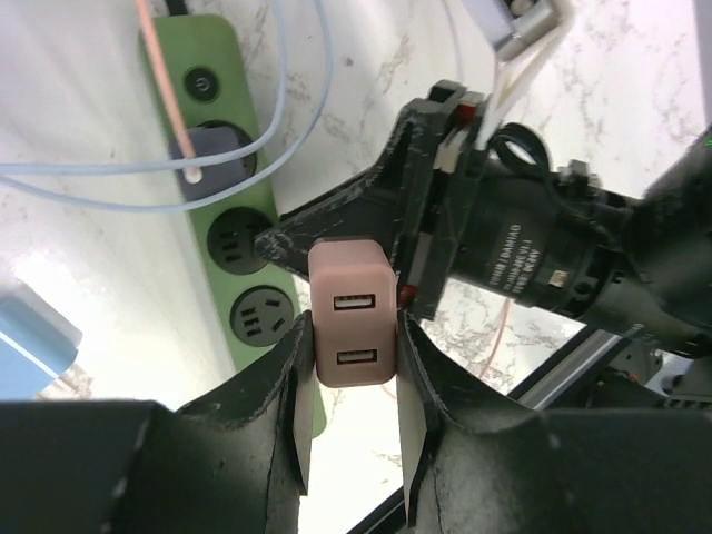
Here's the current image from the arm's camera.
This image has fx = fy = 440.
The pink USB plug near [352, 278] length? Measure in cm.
About 4.6 cm.

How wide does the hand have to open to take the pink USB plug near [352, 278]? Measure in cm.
About 2.4 cm.

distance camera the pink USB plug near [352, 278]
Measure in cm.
About 12.6 cm.

